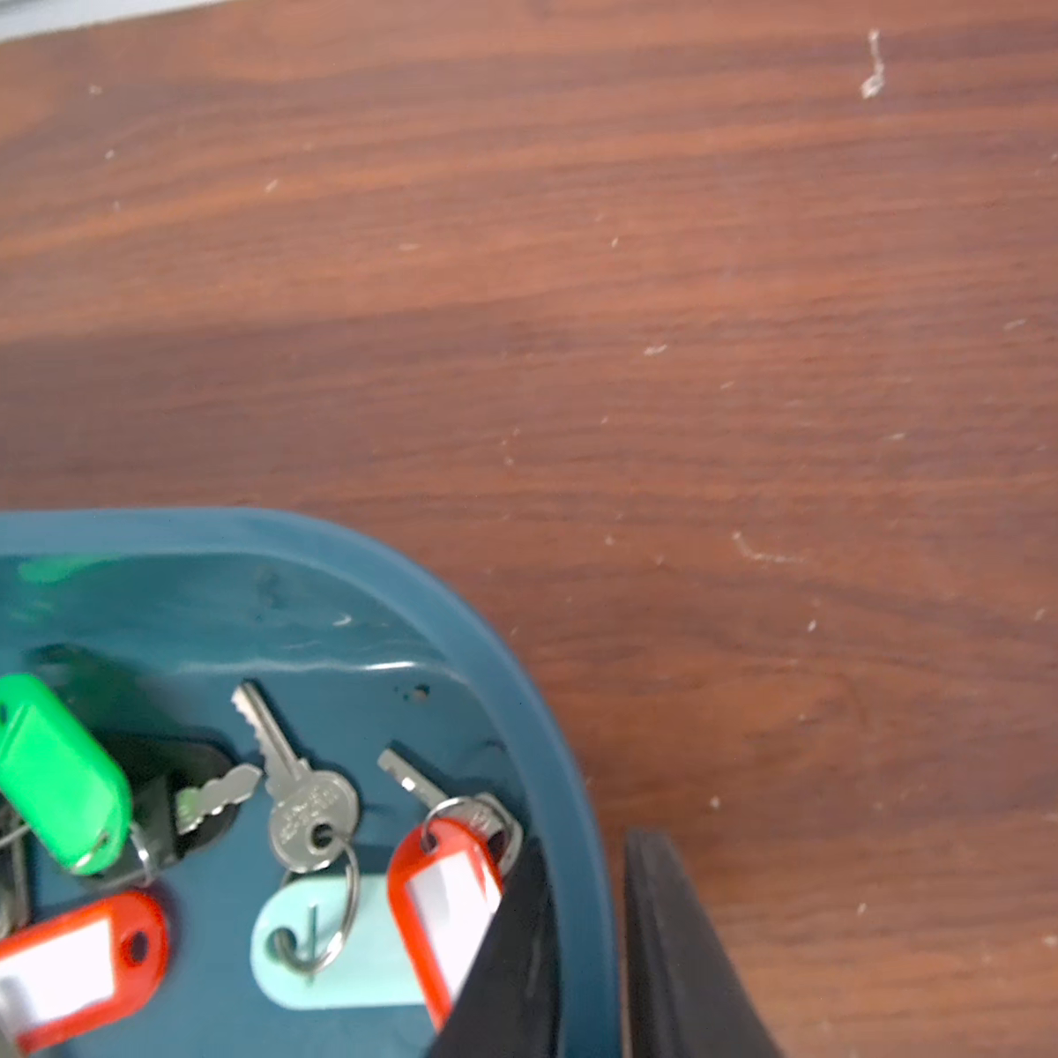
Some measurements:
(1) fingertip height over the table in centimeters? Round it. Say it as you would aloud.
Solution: four centimetres
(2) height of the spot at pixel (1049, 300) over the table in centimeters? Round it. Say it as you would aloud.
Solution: zero centimetres
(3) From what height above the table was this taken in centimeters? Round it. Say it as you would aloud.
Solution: fourteen centimetres
